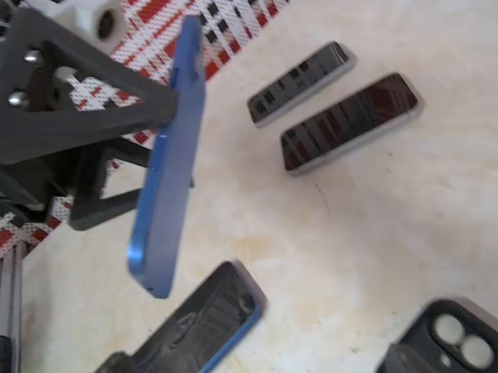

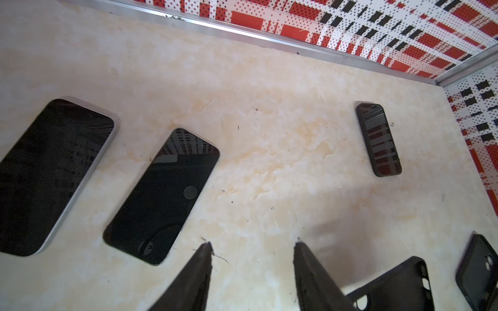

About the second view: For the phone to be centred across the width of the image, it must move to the right.
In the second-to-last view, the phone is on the right.
